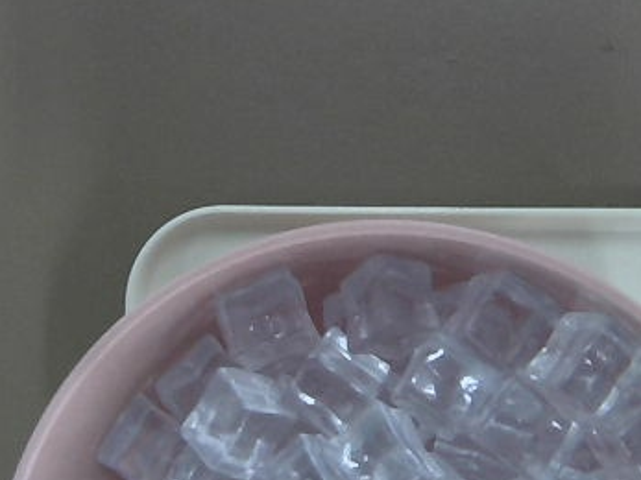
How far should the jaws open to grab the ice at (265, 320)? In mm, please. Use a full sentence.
The physical width of the ice at (265, 320) comes out to 26 mm.
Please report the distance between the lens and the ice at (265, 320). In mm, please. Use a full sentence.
The ice at (265, 320) has a depth from the camera of 249 mm.
